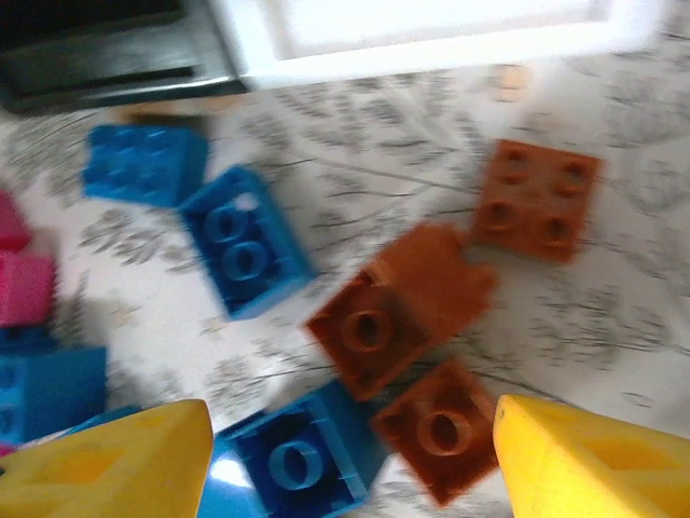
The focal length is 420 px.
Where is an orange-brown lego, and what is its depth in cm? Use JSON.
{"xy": [530, 213], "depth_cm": 12.1}
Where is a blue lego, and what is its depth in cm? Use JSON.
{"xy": [254, 259], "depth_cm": 15.0}
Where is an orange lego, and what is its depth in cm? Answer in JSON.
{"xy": [417, 294], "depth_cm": 11.9}
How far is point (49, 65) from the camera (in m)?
0.159
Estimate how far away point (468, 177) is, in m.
0.148
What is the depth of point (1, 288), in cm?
18.3
